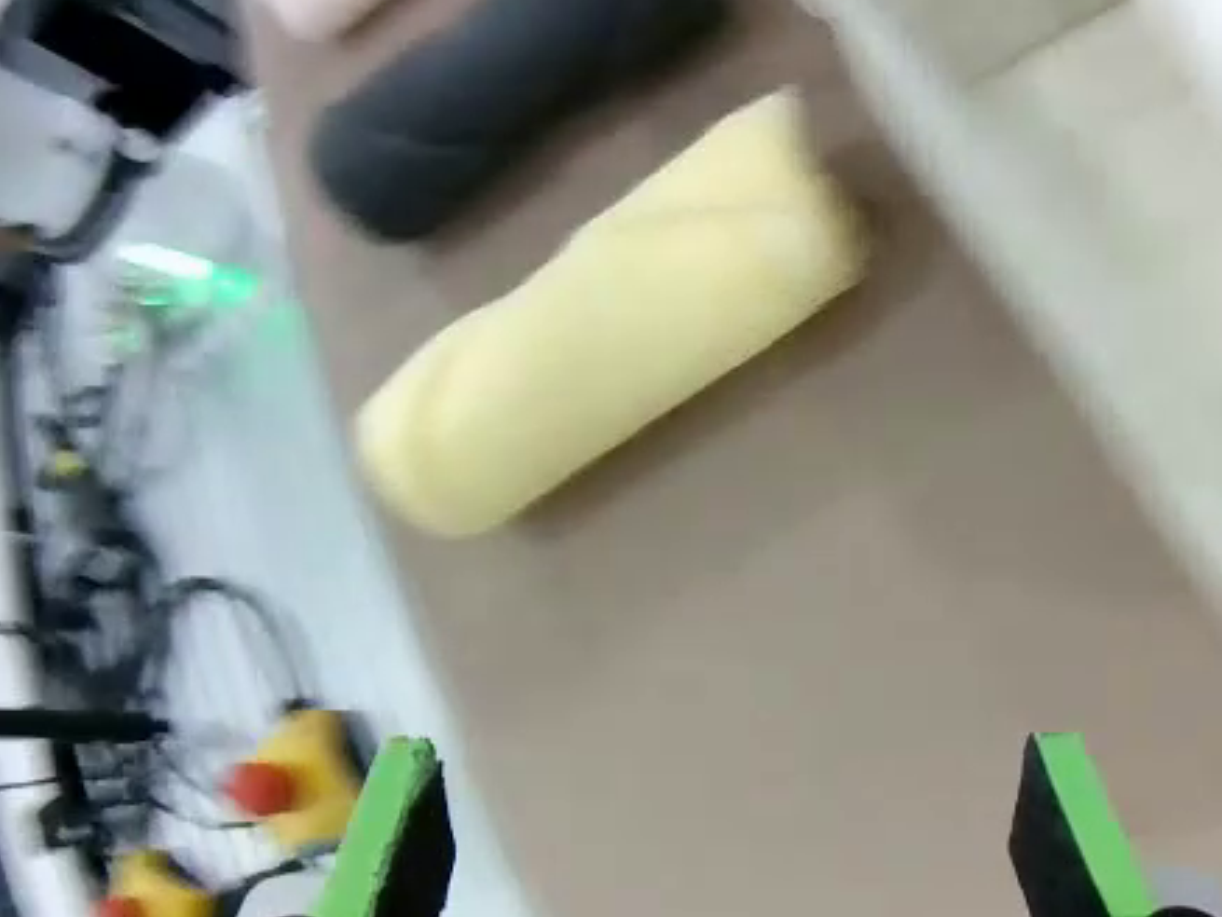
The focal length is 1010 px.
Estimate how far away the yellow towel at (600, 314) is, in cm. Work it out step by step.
True span ≈ 7.5 cm
Endpoints: (557, 255), (671, 411)
Span in the image = √((671 - 557)² + (411 - 255)²) = 193 px
Depth = focal length · true span / span in the image = 1010 · 7.5 / 193 = 39.2 cm
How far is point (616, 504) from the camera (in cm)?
43.0
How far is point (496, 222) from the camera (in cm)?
48.3
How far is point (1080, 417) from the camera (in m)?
0.360
